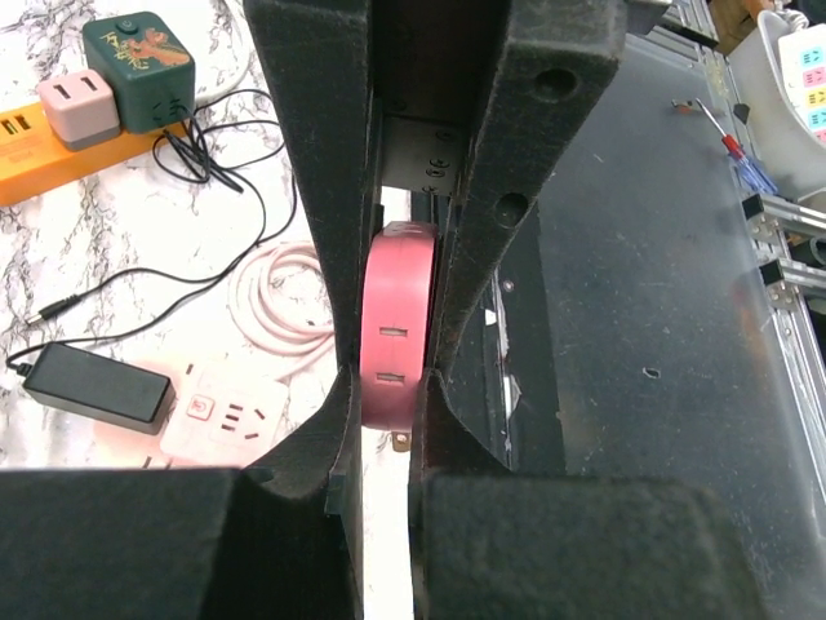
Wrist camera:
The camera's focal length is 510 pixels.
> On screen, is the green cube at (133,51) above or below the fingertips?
In the picture, the green cube at (133,51) is above the fingertips.
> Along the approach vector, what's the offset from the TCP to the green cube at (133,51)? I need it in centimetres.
The approach-axis offset between the TCP and the green cube at (133,51) is 28.6 centimetres.
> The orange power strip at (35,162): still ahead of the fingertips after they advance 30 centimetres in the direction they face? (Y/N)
N
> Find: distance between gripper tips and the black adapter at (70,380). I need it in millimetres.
Distance from the claw tips to the black adapter at (70,380) is estimated at 235 millimetres.
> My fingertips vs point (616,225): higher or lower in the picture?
The fingertips are lower in the picture.
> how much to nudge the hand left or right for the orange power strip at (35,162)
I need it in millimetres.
The sideways correction needed to align the end effector with the orange power strip at (35,162) is 266 millimetres left.
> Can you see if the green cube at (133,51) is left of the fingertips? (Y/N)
Y
